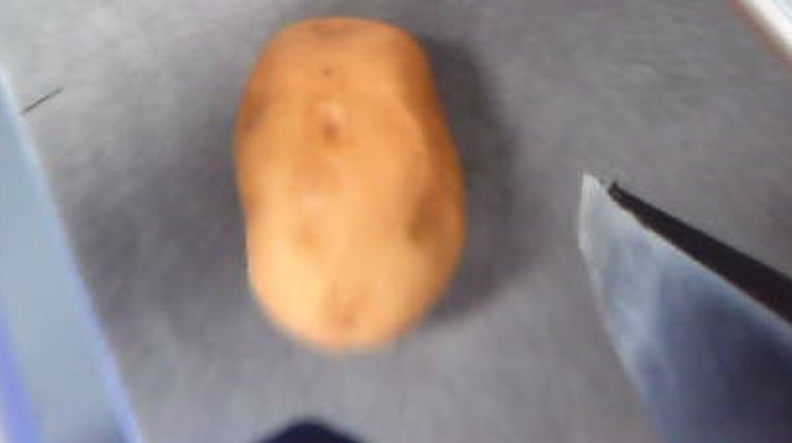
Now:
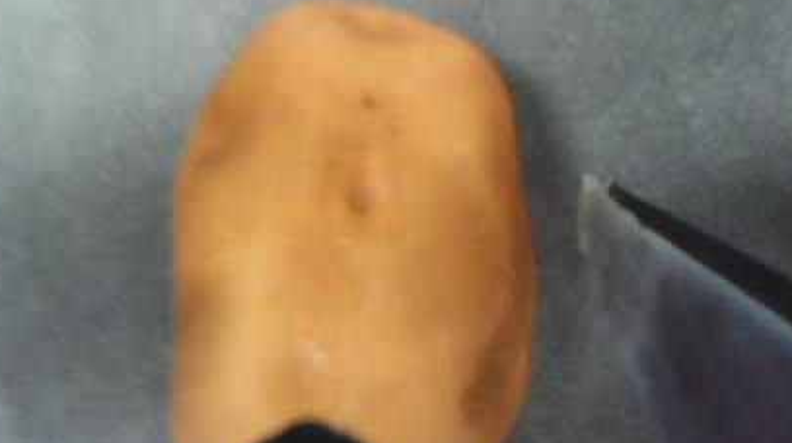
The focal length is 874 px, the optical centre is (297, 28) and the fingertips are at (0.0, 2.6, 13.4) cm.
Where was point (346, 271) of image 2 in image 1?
[328, 168]
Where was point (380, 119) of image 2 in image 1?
[334, 80]
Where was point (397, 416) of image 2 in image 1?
[371, 246]
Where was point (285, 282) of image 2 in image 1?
[294, 182]
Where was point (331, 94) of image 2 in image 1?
[306, 71]
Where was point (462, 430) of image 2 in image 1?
[412, 249]
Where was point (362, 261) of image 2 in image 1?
[336, 161]
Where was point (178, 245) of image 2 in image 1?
[238, 181]
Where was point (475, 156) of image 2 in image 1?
[394, 90]
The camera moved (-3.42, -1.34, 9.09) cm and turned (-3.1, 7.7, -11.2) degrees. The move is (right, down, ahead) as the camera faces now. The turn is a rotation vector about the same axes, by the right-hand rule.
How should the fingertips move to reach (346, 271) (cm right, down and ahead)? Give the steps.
Same point in image 1: (328, 168)
Lens distortion: small
Without the rotation = (328, 168) rotated by (3.1, -7.7, 11.2) degrees = (188, 113)
Parallax in x = 188 − 346 = -158 px
Pixels from centre = 188 − 297 = -109 px
Depth = (focal length × move right − pixels from centre × move ahead) ÷ parallax = (874 × (-3.42) − (-109) × 9.09) ÷ (-158) = (-2989.08 − (-990.81)) ÷ (-158) = -1998.27 ÷ (-158) = 12.6 cm
Right of the camera = (x − centre x) × depth ÷ focal length = (346 − 297) × 12.6 ÷ 874 = 0.7 cm
Down from the camera = (y − centre y) × depth ÷ focal length = (271 − 28) × 12.6 ÷ 874 = 3.5 cm
From the fingertips = (right, down, depth) − fingertips = (0.7, 3.5, 12.6) − (0.0, 2.6, 13.4) = (0.7, 0.9, -0.8) cm
Between the fingers? yes
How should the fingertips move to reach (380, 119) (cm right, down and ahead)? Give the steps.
Same point in image 1: (334, 80)
Lens distortion: small
Without the rotation = (334, 80) rotated by (3.1, -7.7, 11.2) degrees = (211, 28)
Parallax in x = 211 − 380 = -169 px
Pixels from centre = 211 − 297 = -86 px
Depth = (focal length × move right − pixels from centre × move ahead) ÷ parallax = (874 × (-3.42) − (-86) × 9.09) ÷ (-169) = (-2989.08 − (-781.74)) ÷ (-169) = -2207.34 ÷ (-169) = 13.1 cm
Right of the camera = (x − centre x) × depth ÷ focal length = (380 − 297) × 13.1 ÷ 874 = 1.2 cm
Down from the camera = (y − centre y) × depth ÷ focal length = (119 − 28) × 13.1 ÷ 874 = 1.4 cm
From the fingertips = (right, down, depth) − fingertips = (1.2, 1.4, 13.1) − (0.0, 2.6, 13.4) = (1.2, -1.2, -0.3) cm
Between the fingers? maybe
